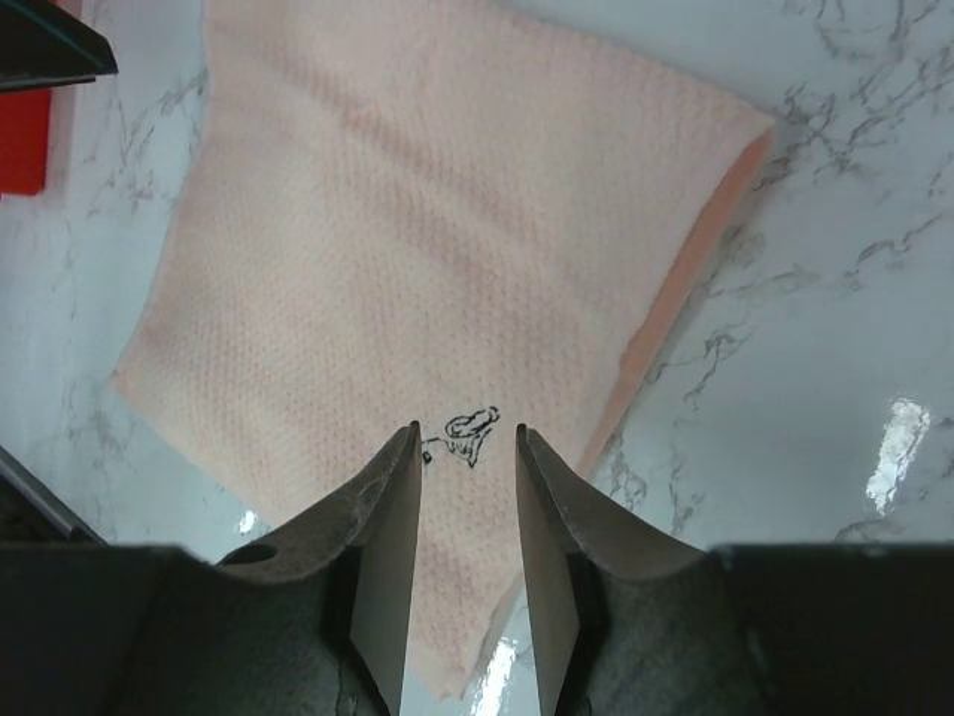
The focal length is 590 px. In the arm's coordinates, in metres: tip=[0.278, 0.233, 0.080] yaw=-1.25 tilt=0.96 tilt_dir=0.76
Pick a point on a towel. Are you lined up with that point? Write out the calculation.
Towel: pixel (452, 209)
Where the gripper would land if lowered straight down: (571, 411)
Offset right in the image ~ -0.048 m
Offset up in the image ~ 0.077 m
Image right, in the arm's axes = (cos(yaw), sin(yaw)) = (cos(-1.25), sin(-1.25)) = (0.315, -0.949)
Image up, in the arm's axes = (-sin(yaw), cos(yaw)) = (0.949, 0.315)
Move = offset right * image right + offset up * image up = -0.048 * (0.315, -0.949) + 0.077 * (0.949, 0.315) = (0.058, 0.070) m
Goal = tip + move = (0.278, 0.233) + (0.058, 0.070) = (0.336, 0.303) m
Length of the move = sqrt(0.058**2 + 0.070**2) = 0.091 m
Lined up (within 0.02 m)? 0.091 >= 0.02, so no
